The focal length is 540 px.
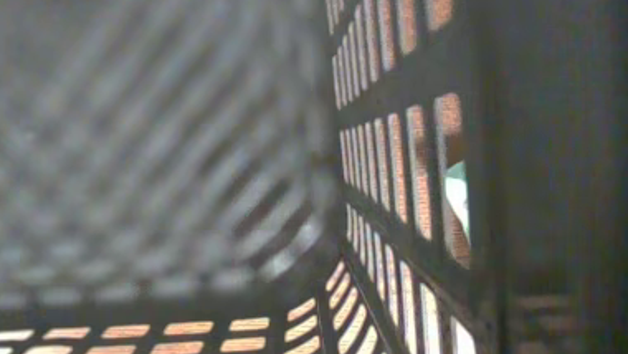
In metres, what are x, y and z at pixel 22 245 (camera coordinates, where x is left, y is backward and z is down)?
(0.175, -0.298, 0.041)

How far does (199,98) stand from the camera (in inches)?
11.42

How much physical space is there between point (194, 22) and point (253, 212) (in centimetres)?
10.8

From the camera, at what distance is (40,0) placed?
288mm

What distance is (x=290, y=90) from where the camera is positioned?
0.941 ft

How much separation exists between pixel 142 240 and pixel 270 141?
0.303ft

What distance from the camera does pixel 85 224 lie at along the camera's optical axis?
29.6cm

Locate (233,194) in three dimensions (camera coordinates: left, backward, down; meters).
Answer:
(0.045, -0.293, 0.010)

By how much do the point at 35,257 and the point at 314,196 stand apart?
170 millimetres

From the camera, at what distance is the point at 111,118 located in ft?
0.957

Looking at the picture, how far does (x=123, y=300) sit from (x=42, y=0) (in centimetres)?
17.8

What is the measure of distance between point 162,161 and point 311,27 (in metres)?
0.107

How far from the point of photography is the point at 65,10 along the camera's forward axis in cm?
28.8

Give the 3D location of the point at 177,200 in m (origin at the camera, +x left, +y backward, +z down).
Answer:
(0.077, -0.294, 0.013)

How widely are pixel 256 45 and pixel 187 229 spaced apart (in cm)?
10.7

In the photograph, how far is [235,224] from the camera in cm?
29.4

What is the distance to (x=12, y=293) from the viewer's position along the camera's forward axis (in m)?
0.299

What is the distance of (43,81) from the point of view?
11.46 inches
